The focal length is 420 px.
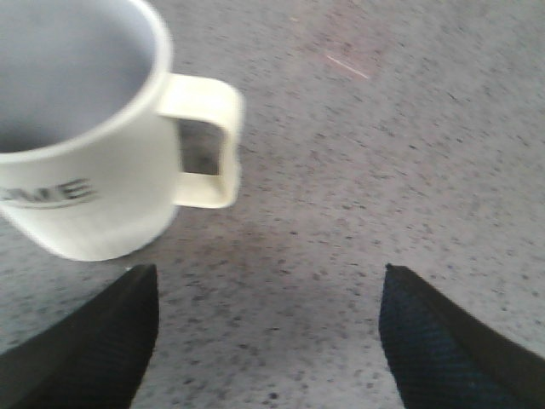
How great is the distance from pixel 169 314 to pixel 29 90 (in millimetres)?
119

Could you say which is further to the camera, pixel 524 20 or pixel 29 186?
pixel 524 20

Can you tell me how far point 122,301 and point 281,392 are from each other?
115 millimetres

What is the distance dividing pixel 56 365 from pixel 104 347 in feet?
0.054

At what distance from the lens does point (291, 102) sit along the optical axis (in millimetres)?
256

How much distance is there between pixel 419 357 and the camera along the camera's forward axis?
9.4 cm

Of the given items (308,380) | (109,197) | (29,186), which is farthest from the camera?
(308,380)

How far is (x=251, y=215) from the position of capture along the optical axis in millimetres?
219

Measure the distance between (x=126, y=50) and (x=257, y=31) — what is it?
0.424 ft

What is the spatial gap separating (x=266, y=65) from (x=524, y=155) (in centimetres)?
16.6

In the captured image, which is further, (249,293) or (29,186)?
(249,293)

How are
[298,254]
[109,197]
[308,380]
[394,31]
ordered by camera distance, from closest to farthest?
[109,197] → [308,380] → [298,254] → [394,31]

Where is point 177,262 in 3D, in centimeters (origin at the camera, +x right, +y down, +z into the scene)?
(-4.5, 3.3, 20.5)

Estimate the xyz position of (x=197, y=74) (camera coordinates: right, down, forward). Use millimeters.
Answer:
(-45, -74, 260)

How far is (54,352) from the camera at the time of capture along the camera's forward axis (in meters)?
0.071

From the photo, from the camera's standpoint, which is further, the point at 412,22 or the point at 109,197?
the point at 412,22

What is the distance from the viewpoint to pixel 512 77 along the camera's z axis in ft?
0.923

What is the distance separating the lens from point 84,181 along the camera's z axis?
0.136 meters

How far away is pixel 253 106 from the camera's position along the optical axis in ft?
0.828

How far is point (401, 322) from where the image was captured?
0.103m

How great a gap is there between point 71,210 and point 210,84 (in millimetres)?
66

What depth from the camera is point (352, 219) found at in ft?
0.730

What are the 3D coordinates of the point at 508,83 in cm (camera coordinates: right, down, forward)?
(15.7, -7.3, 27.8)
